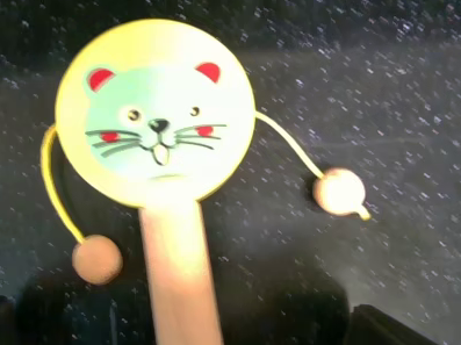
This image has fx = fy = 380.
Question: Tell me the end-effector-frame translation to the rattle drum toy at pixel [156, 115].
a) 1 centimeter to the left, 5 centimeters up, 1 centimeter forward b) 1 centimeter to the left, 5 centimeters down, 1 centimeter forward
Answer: a

